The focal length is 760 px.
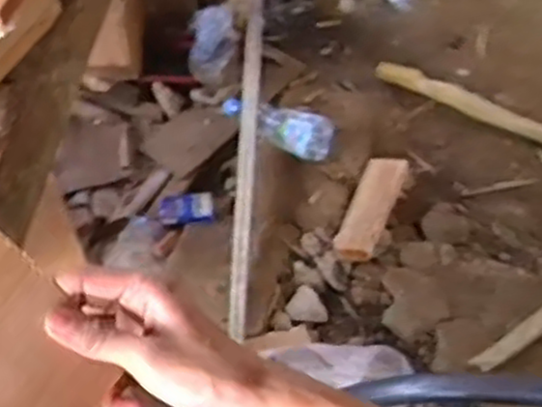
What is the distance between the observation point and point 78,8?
74.0cm

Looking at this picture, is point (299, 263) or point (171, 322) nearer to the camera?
point (171, 322)

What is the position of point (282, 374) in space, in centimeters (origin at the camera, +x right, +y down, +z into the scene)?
(0.6, 9.3, 41.5)

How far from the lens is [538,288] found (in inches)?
55.75

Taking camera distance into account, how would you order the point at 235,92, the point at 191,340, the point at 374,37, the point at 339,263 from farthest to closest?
1. the point at 374,37
2. the point at 235,92
3. the point at 339,263
4. the point at 191,340

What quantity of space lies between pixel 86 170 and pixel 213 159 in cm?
26.7

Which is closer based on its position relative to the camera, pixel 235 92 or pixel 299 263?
pixel 299 263

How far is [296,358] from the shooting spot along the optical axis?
1275mm

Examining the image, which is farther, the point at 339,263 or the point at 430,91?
the point at 430,91

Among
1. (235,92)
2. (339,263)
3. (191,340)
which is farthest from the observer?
(235,92)

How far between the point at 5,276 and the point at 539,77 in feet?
5.242

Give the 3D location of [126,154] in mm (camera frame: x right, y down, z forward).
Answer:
(-298, -102, 1549)

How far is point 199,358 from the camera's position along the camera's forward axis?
1.310 ft

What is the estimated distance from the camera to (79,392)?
414 millimetres

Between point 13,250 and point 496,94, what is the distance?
1.509 meters

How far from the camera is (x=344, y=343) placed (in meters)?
1.354

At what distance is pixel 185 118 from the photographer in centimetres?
163.8

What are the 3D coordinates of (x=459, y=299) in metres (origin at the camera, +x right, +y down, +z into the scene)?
(0.323, 0.171, 1.410)

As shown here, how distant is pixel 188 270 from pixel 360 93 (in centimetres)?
62.4

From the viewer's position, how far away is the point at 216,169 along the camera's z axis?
1598 mm

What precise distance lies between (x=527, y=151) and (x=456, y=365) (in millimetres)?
562

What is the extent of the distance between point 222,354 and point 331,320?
3.314 feet

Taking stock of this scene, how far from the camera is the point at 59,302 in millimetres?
409
